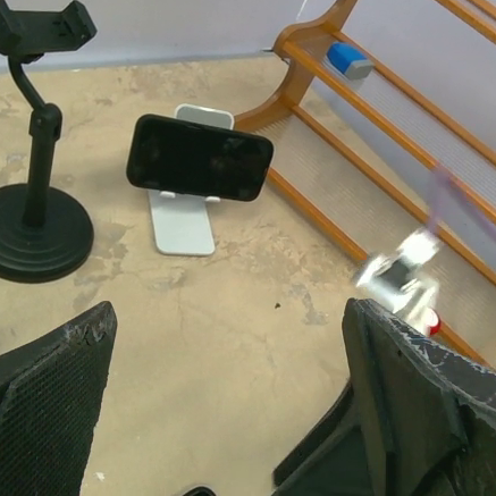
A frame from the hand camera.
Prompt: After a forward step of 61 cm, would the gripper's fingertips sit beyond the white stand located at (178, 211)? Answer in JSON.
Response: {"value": true}

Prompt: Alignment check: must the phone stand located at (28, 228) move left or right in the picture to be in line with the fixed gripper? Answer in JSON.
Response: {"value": "right"}

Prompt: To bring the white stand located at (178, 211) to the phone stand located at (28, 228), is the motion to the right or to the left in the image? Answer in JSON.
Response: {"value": "left"}

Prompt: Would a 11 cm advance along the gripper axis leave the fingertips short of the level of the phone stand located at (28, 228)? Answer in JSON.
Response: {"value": true}

